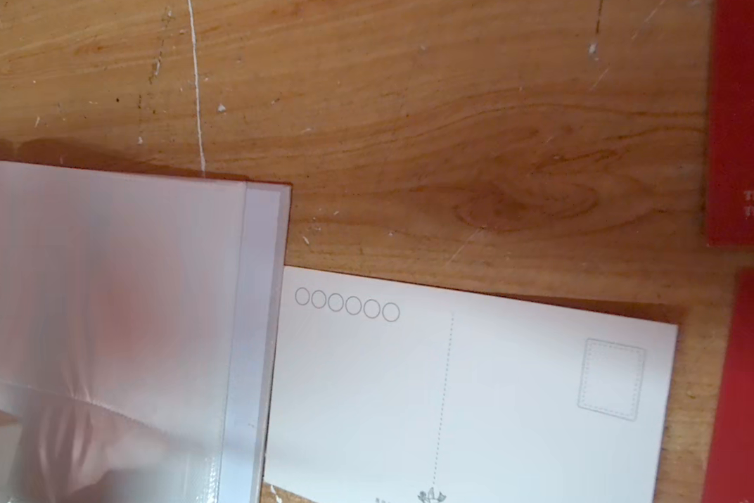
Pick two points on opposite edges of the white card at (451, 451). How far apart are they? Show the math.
Actual size ≈ 14.3 cm
Edge pixels: (269, 425), (654, 481)
Size in the image = sqrt((654 - 269)^2 + (481 - 425)^2) = 389 px
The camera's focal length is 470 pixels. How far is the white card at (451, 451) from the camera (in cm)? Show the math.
Distance = focal length * actual size / size in the image = 470 * 14.3 / 389 = 17.3 cm
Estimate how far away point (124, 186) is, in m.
0.250
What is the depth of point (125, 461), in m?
0.253
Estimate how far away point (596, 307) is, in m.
0.155
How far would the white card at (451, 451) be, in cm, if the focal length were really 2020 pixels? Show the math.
Distance = focal length * actual size / size in the image = 2020 * 14.3 / 389 = 74.3 cm
